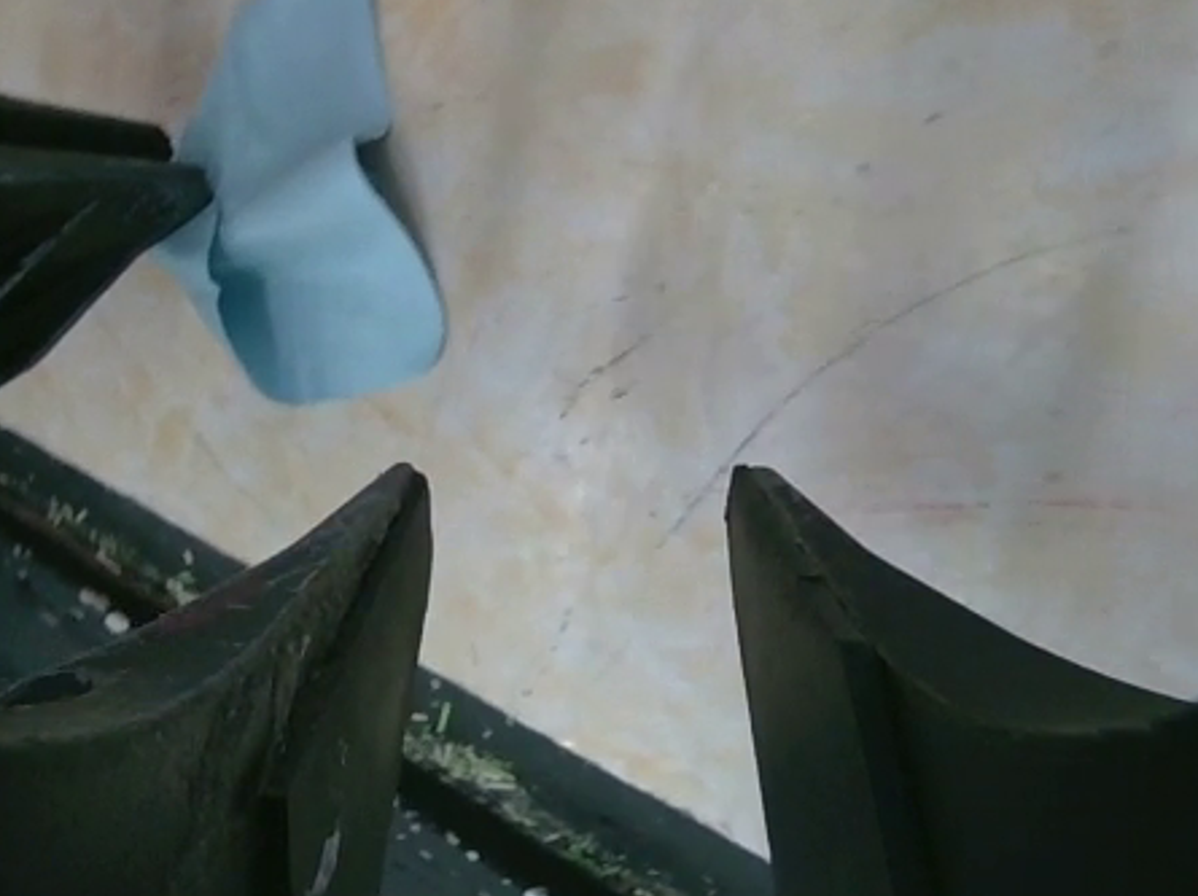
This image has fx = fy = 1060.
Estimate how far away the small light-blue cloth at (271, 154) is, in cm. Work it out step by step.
Actual size ≈ 12.1 cm
Edges: (238, 9), (327, 400)
Apparent size = √((327 − 238)² + (400 − 9)²) = 401 px
Depth = focal length × actual size ÷ apparent size = 1060 × 12.1 ÷ 401 = 32.0 cm
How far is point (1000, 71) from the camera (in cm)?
20.4
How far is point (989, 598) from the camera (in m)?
0.211
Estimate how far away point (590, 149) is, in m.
0.255
